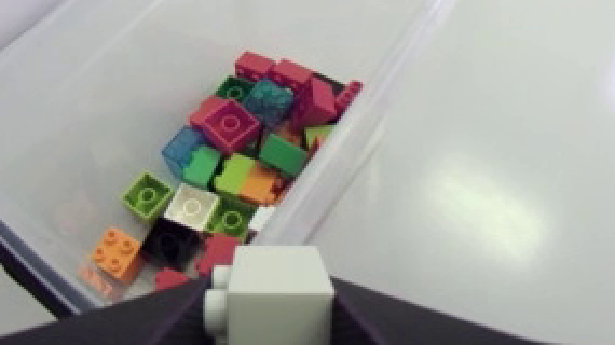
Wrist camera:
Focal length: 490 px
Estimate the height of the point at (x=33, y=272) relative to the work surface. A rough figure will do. 163 millimeters
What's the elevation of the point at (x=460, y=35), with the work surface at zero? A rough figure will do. 0 millimeters
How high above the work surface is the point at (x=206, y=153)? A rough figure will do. 38 millimeters
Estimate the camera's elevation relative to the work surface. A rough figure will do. 340 millimeters
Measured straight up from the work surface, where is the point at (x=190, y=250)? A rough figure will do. 25 millimeters
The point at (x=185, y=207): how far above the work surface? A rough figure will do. 28 millimeters
